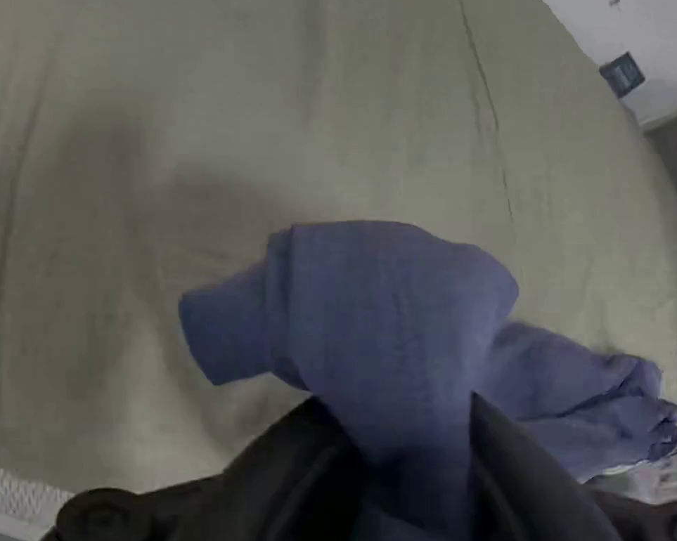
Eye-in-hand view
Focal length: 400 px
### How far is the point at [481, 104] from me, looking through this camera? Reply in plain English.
From the viewpoint of this photo, the point at [481, 104] is 39.3 cm away.

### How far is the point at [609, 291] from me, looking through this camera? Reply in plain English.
From the viewpoint of this photo, the point at [609, 291] is 48.9 cm away.

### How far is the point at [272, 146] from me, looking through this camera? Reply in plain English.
From the viewpoint of this photo, the point at [272, 146] is 23.1 cm away.

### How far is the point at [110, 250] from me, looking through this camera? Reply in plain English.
From the viewpoint of this photo, the point at [110, 250] is 17.0 cm away.

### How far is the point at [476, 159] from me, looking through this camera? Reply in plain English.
From the viewpoint of this photo, the point at [476, 159] is 35.8 cm away.

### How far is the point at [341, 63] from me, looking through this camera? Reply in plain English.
From the viewpoint of this photo, the point at [341, 63] is 27.9 cm away.

